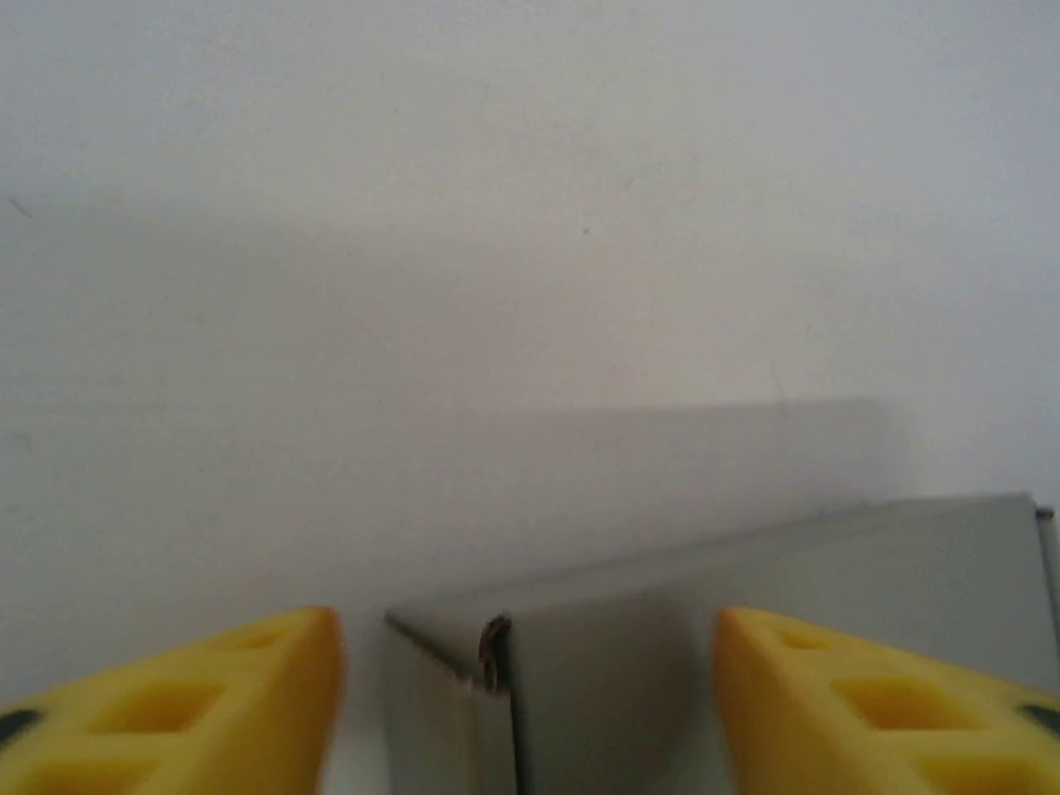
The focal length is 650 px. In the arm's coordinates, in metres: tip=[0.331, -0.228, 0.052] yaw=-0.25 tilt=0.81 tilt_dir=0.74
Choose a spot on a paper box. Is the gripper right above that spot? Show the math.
Paper box: at (631, 663)
Spot straight below the gripper: (537, 638)
Gap right in the image ≈ 0.012 m
Gap up in the image ≈ -0.003 m
Image right, in the arm's axes = (cos(yaw), sin(yaw)) = (cos(-0.25), sin(-0.25)) = (0.969, -0.247)
Image up, in the arm's axes = (-sin(yaw), cos(yaw)) = (0.247, 0.969)
Move = gap right × image right + gap up × image up = 0.012 × (0.969, -0.247) + (-0.003) × (0.247, 0.969) = (0.011, -0.006) m
Goal = tip + move = (0.331, -0.228) + (0.011, -0.006) = (0.342, -0.234) m
Distance to move = √(0.011² + (-0.006)²) = 0.013 m
Lined up (within 0.02 m)? 0.013 < 0.02, so yes
